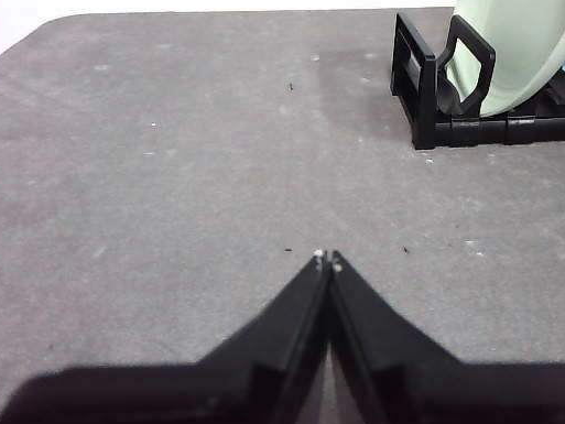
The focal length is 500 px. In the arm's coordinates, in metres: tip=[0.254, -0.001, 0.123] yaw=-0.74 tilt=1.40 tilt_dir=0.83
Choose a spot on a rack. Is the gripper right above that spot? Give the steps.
Rack: at (518, 117)
Spot straight below the gripper: below the image
Error right in the image ~ 0.156 m
Error up in the image ~ 0.275 m
Image right, in the arm's axes = (cos(yaw), sin(yaw)) = (cos(-0.74), sin(-0.74)) = (0.738, -0.674)
Image up, in the arm's axes = (-sin(yaw), cos(yaw)) = (0.674, 0.738)
Move = error right * image right + error up * image up = 0.156 * (0.738, -0.674) + 0.275 * (0.674, 0.738) = (0.300, 0.098) m
Goal = tip + move = (0.254, -0.001) + (0.300, 0.098) = (0.554, 0.097) m
Distance to move = sqrt(0.300**2 + 0.098**2) = 0.316 m
Lined up (within 0.02 m)? 0.316 >= 0.02, so no
